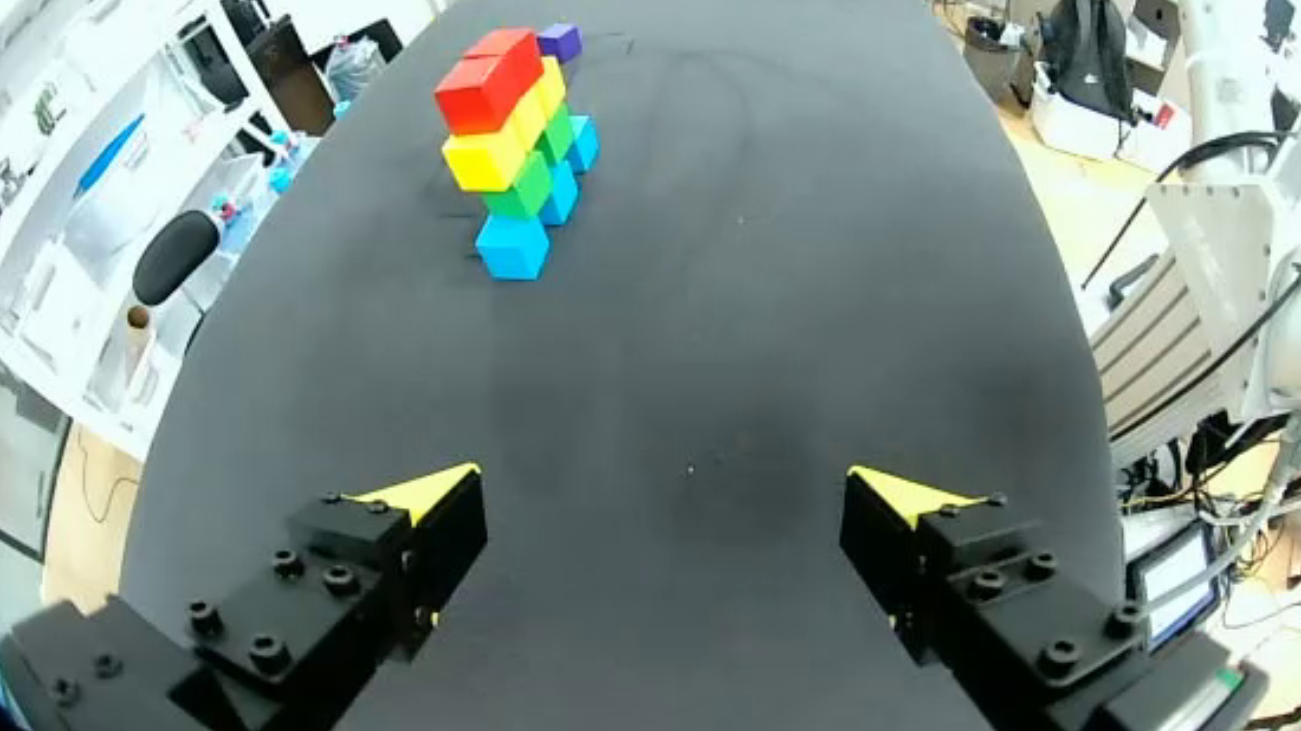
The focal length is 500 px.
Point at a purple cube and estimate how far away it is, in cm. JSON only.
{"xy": [561, 39], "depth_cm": 42.9}
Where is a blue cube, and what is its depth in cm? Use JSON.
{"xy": [509, 244], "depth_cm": 27.1}
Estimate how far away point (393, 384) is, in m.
0.261
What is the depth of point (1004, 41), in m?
1.416
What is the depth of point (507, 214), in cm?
27.4
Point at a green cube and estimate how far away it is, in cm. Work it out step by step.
Pixel: (526, 197)
Opposite edges: (500, 214), (549, 169)
Span in the image = sqrt((549 - 500)^2 + (214 - 169)^2) = 67 px
Actual span ≈ 3.9 cm
Distance from the camera = focal length * actual span / span in the image = 500 * 3.9 / 67 = 29.1 cm
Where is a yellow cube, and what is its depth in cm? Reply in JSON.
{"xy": [552, 86], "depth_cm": 28.0}
